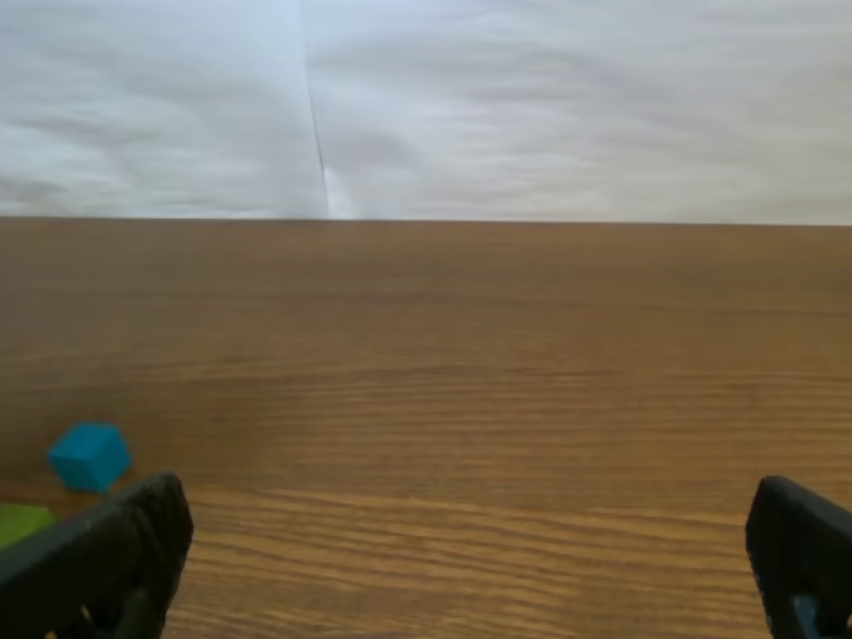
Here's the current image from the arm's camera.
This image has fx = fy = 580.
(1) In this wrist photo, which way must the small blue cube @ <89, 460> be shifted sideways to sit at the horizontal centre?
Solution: right
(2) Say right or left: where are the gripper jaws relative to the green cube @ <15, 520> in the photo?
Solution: right
